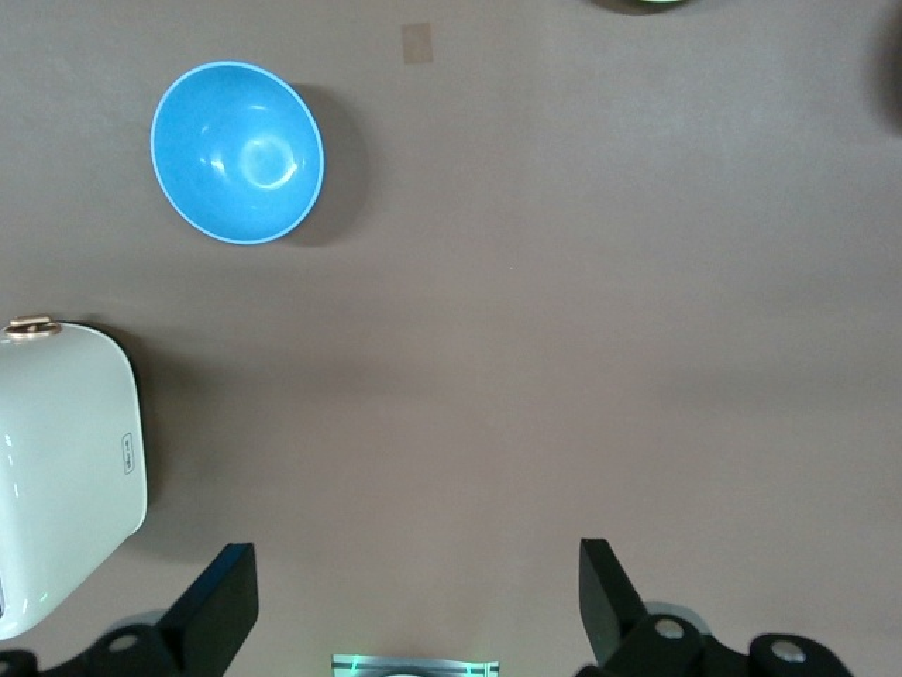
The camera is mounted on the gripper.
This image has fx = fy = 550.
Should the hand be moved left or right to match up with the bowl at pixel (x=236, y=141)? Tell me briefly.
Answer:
The bowl? left.
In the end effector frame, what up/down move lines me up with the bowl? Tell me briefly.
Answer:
Target offset 207 mm up.
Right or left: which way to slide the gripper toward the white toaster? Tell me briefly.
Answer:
Going by the photo, left.
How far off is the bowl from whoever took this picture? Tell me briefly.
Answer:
It's roughly 458 mm from the lens.
